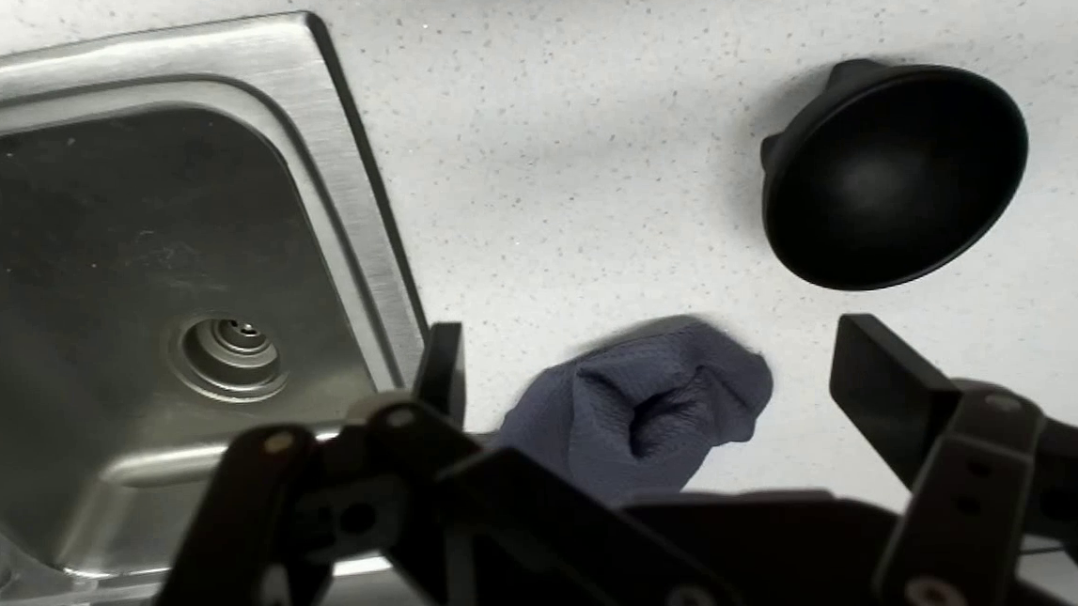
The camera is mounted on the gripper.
the bowl_width	126 mm.
camera depth of the bowl	363 mm.
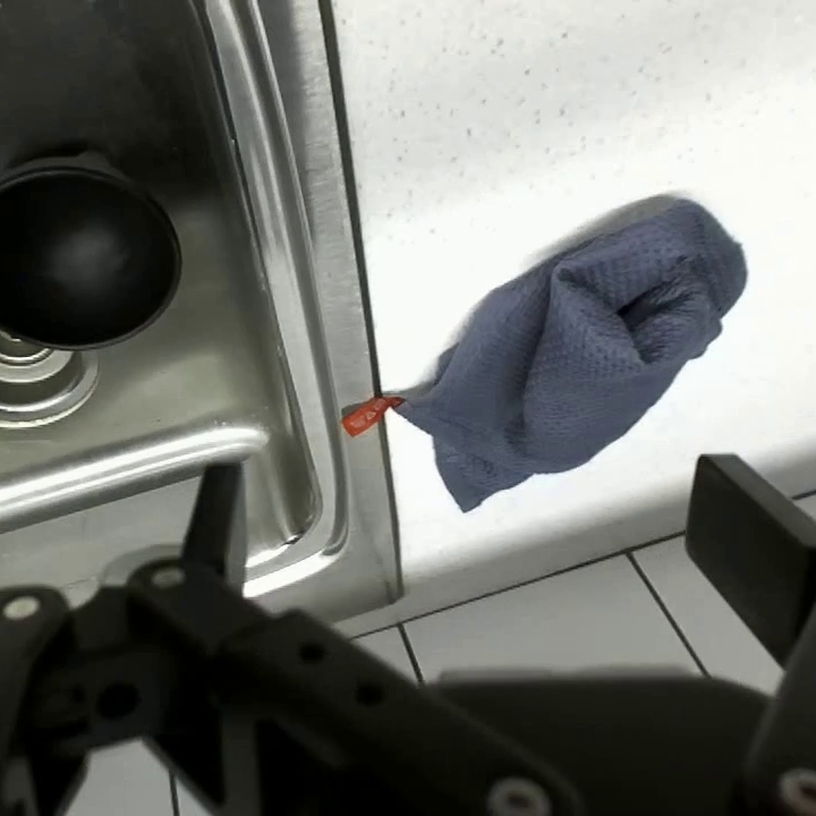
camera depth of the metal drain	614 mm.
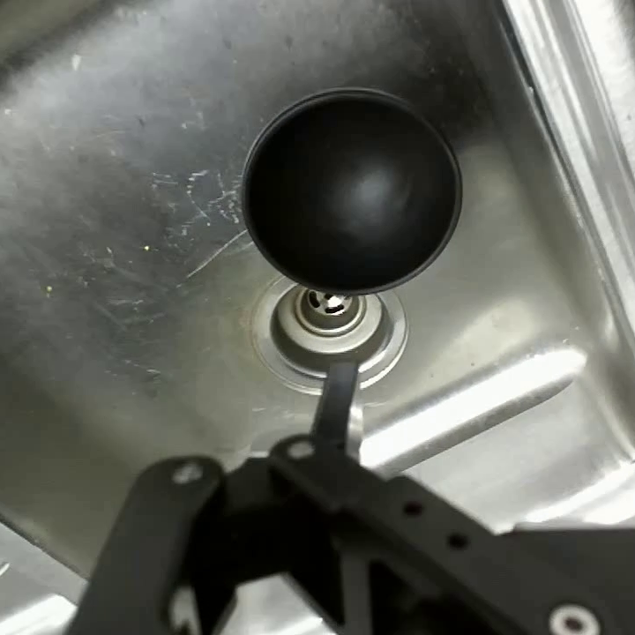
camera depth of the bowl	379 mm.
